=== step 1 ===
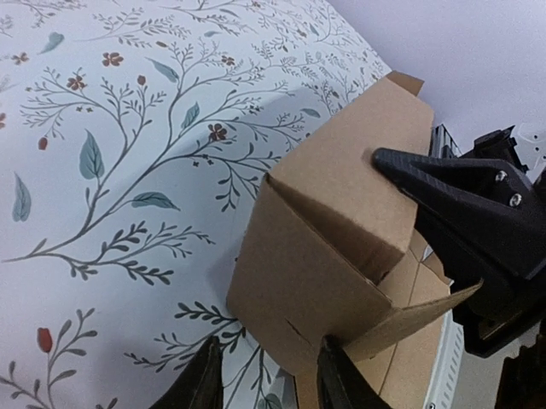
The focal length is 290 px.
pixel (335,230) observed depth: 0.083 meters
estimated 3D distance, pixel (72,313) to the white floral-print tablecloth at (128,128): 0.109 meters
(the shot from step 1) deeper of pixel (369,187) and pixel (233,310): Pixel (233,310)
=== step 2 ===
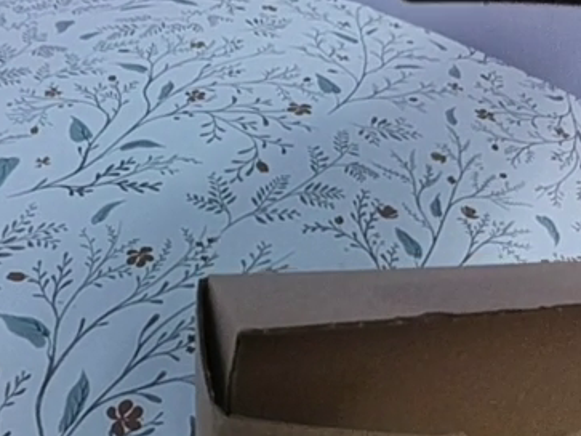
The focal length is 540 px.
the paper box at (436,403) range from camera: 0.181 meters
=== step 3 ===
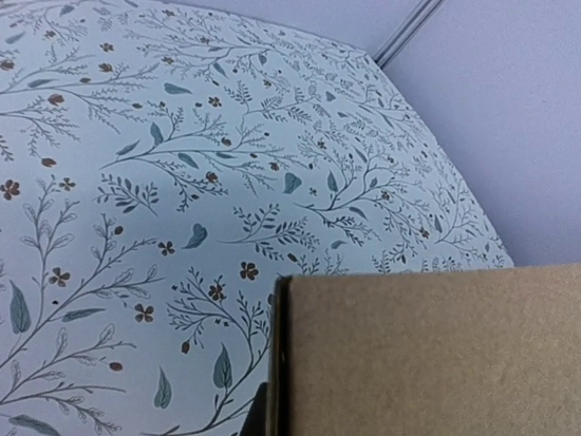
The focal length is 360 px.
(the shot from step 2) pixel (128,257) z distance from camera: 0.260 meters
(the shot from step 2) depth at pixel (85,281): 0.244 meters
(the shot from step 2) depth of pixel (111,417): 0.196 meters
